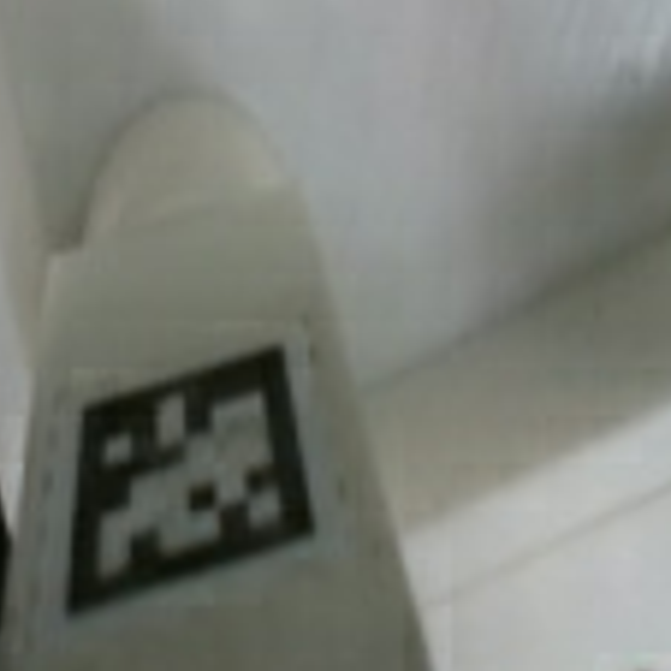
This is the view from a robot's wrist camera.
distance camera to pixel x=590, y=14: 142 mm
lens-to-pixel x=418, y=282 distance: 147 mm
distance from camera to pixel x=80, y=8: 128 mm
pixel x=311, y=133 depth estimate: 139 mm
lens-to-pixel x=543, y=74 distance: 143 mm
